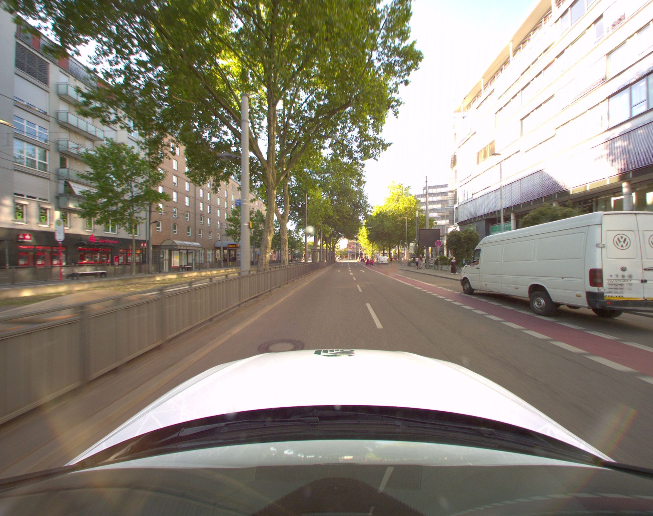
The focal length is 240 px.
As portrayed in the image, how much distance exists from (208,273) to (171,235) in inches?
868

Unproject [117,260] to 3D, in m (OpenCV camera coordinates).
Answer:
(-27.15, 0.44, 31.01)

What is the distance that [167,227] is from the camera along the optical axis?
40.5 meters

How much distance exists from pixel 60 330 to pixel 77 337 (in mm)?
536

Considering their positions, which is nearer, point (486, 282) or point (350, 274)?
point (486, 282)

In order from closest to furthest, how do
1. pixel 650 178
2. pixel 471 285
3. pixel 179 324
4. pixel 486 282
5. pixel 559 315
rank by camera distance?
pixel 179 324 → pixel 559 315 → pixel 486 282 → pixel 471 285 → pixel 650 178

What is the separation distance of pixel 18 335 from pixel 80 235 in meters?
35.0

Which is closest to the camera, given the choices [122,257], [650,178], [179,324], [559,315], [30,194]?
[179,324]

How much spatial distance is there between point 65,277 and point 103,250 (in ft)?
66.5

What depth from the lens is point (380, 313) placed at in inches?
274

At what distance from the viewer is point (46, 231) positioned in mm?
23601

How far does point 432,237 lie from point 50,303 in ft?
100

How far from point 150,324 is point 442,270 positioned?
28.5 m

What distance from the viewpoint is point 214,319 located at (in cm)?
522

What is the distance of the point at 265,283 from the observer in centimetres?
877

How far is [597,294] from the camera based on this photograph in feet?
17.2

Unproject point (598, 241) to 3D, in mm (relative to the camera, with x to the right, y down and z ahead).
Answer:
(5792, -326, 5287)

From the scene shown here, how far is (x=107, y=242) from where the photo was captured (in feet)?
94.8

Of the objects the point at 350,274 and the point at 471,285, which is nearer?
the point at 471,285

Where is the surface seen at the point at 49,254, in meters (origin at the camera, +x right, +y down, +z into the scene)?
(-27.52, -0.21, 23.90)

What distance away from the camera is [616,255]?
4.97 m

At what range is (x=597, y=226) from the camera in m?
5.37
